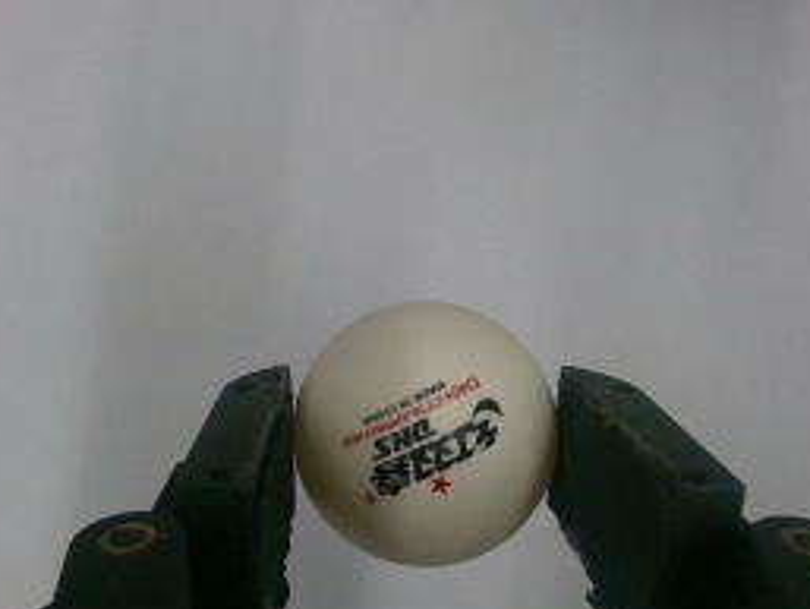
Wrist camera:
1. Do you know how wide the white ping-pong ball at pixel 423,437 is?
33 mm
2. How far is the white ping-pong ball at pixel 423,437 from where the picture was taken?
78 mm
